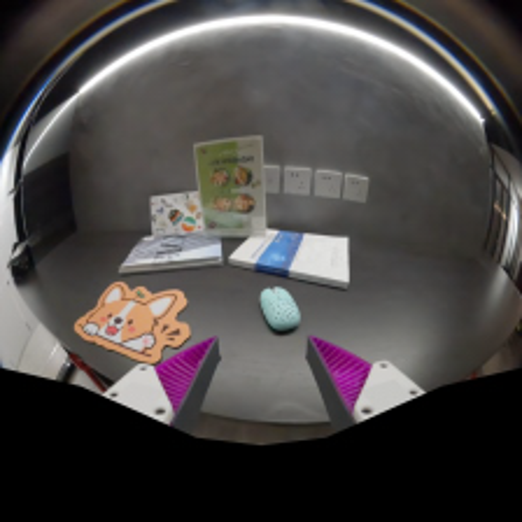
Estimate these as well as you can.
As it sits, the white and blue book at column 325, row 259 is 32 mm tall.
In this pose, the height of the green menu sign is 307 mm.
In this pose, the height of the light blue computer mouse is 38 mm.
